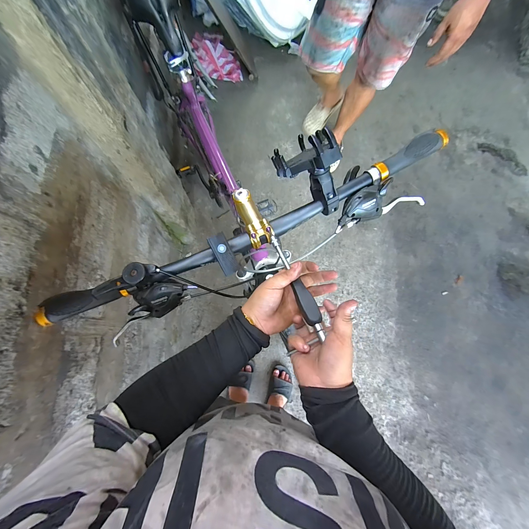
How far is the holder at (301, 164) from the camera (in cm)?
35.2
